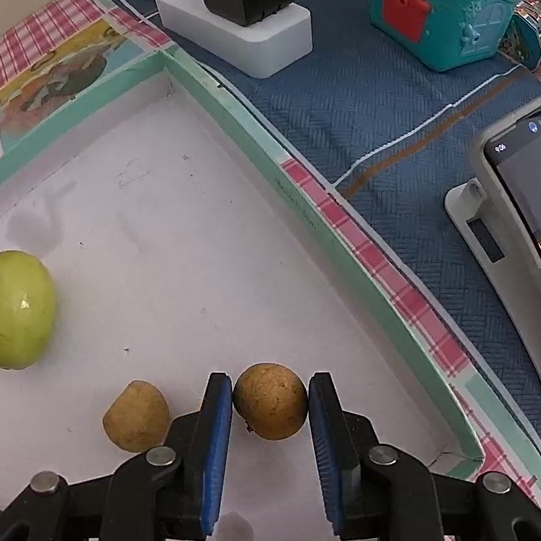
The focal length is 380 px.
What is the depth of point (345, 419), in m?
0.091
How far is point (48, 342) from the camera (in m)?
0.152
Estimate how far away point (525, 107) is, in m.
0.104
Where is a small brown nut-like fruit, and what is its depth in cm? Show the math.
Pixel: (268, 393)
Edges: (250, 366), (294, 434)
Size in the image = √((294 − 250)² + (434 − 366)²) = 81 px
True size ≈ 2.7 cm
Distance = focal length × true size ÷ size in the image = 380 × 2.7 ÷ 81 = 12.7 cm
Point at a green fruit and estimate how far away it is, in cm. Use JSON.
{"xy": [13, 304], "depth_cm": 12.4}
